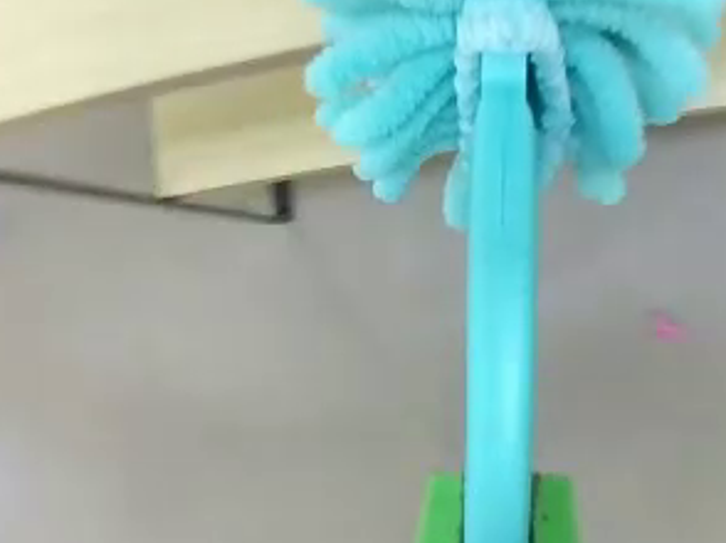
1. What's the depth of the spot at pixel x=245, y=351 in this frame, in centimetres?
58.6
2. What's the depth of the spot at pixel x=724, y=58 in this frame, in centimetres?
34.9
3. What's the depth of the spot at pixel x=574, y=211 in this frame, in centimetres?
52.6
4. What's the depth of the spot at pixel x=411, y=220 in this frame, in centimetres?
55.4
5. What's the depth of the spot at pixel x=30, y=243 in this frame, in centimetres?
63.3
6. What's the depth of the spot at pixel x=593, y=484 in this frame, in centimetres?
52.5
